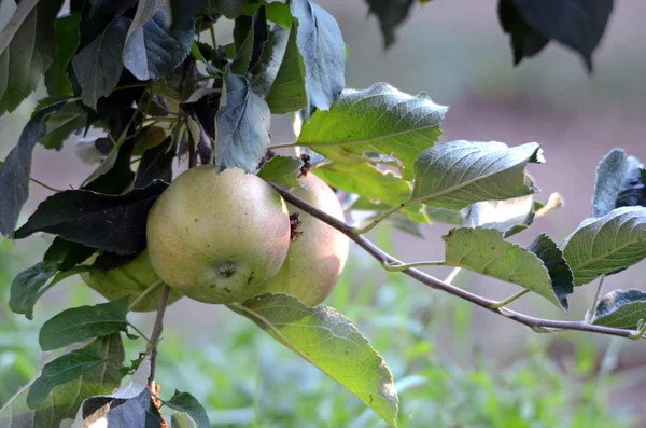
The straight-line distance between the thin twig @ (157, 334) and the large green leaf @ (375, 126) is 158 millimetres.
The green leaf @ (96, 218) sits 600 millimetres from the camera.
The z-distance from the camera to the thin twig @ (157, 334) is 621 millimetres.
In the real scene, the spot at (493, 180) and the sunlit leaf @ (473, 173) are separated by 14 millimetres, point to point.
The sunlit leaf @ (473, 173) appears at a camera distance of 594 millimetres.
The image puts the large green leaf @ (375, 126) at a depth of 640 millimetres.
